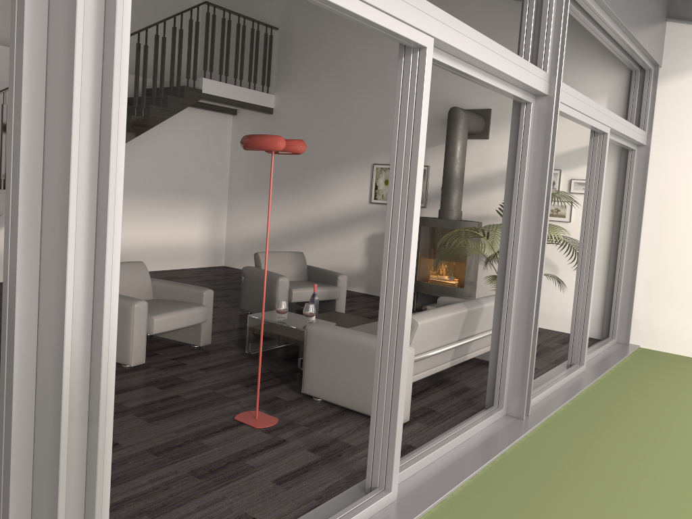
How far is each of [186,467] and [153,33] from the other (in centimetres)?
892

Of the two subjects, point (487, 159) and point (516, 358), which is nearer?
point (516, 358)

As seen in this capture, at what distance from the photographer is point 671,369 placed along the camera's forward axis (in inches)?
228

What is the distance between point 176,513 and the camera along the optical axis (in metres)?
2.69

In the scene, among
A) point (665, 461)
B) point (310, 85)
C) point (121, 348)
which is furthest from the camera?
point (310, 85)

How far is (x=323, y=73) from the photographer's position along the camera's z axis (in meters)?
9.33

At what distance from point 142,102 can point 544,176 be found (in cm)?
591

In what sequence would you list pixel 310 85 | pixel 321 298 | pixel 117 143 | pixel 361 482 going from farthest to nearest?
pixel 310 85 > pixel 321 298 > pixel 361 482 > pixel 117 143

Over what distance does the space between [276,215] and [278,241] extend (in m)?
0.43

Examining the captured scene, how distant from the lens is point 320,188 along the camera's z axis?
9400 mm

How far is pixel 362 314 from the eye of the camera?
736 cm

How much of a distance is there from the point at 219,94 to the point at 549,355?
5991mm

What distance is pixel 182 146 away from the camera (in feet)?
32.2

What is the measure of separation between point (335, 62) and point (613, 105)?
416 cm

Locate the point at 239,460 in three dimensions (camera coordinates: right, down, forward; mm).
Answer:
(-577, 1215, 3244)

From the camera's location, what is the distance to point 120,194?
156 cm

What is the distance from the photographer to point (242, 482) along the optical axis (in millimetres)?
3005

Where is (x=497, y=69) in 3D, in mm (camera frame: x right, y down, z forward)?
(836, -921, 3300)

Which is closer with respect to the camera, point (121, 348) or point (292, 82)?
point (121, 348)

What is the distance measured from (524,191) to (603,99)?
356cm

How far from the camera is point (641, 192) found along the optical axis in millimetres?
6540

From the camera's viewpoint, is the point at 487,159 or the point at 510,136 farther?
the point at 487,159

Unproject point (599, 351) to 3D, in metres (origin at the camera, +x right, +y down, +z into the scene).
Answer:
(2.60, 1.18, 6.14)
